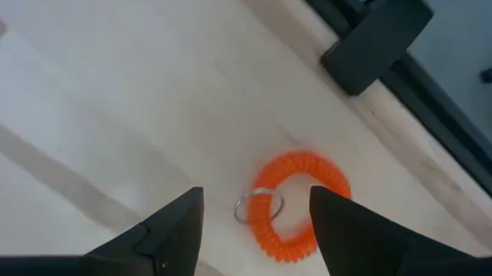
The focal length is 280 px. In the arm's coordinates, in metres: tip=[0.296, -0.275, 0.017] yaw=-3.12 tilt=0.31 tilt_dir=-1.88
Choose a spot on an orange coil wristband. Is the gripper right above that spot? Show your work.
Orange coil wristband: at (299, 162)
Spot straight below the gripper: (249, 184)
Error right in the picture ≈ 0.024 m
Error up in the picture ≈ 0.010 m
Picture right, in the arm's axes = (cos(yaw), sin(yaw)) = (cos(-3.12), sin(-3.12)) = (-1.000, -0.022)
Picture up, in the arm's axes = (-sin(yaw), cos(yaw)) = (0.022, -1.000)
Move = error right × picture right + error up × picture up = 0.024 × (-1.000, -0.022) + 0.010 × (0.022, -1.000) = (-0.024, -0.011) m
Target = tip + move = (0.296, -0.275) + (-0.024, -0.011) = (0.272, -0.286) m
Length of the move = √((-0.024)² + (-0.011)²) = 0.026 m
Lined up (within 0.02 m)? 0.026 ≥ 0.02, so no
